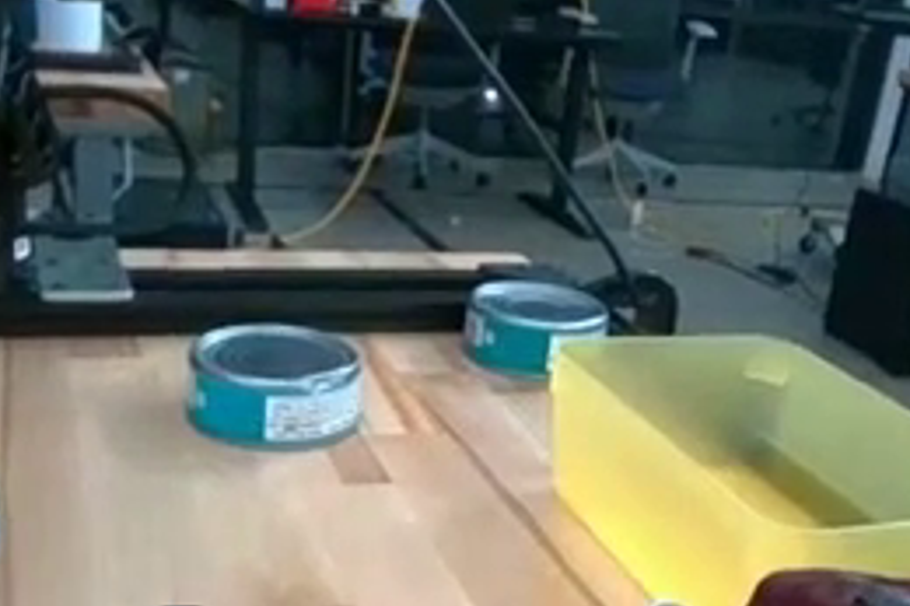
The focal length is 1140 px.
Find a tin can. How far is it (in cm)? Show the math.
Location: (523, 320)
Edges: (467, 329), (607, 329)
Apparent size = 607 - 467 = 140 px
True size: about 8.1 cm
Depth = focal length * true size / apparent size = 1140 * 8.1 / 140 = 66.0 cm
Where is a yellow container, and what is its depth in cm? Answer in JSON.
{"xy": [834, 478], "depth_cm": 51.5}
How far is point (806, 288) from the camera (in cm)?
404.8
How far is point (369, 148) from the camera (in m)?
4.351
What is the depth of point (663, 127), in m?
4.945
